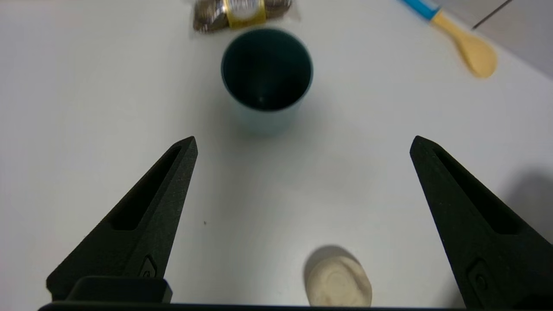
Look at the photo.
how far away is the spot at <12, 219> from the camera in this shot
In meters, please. 0.284m or so.
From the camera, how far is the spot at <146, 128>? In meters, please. The camera is 0.309m from the spot at <146, 128>.
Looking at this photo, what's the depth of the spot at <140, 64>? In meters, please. About 0.319m.
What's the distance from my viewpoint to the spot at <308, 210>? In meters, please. 0.314m from the camera.
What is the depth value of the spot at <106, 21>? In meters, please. 0.322m from the camera.
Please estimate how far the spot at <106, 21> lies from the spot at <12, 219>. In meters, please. I get 0.235m.
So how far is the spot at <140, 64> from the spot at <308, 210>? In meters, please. Around 0.252m, point to point.
